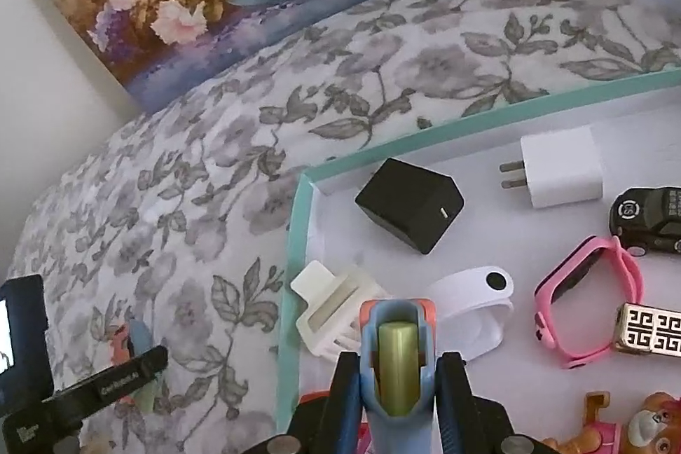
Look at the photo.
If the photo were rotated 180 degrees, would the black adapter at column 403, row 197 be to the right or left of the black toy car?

right

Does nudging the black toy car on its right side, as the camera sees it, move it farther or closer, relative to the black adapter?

closer

